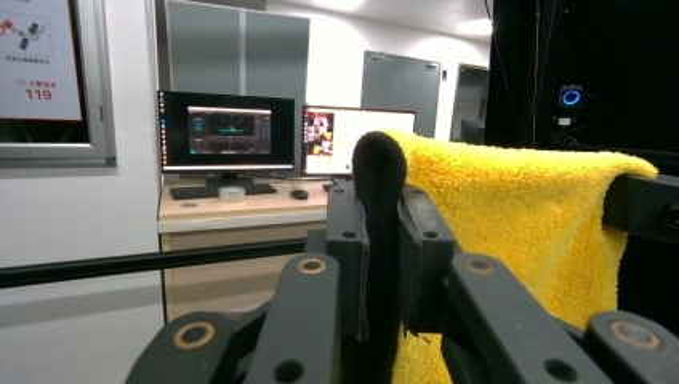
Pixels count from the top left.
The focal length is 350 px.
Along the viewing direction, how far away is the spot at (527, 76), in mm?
1326 millimetres

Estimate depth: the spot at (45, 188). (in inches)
39.8 inches

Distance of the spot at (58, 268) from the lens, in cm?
82.1 centimetres

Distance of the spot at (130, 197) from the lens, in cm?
111.2 centimetres

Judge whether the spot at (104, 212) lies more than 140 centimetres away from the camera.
no

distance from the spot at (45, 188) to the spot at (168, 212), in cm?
34.4 centimetres

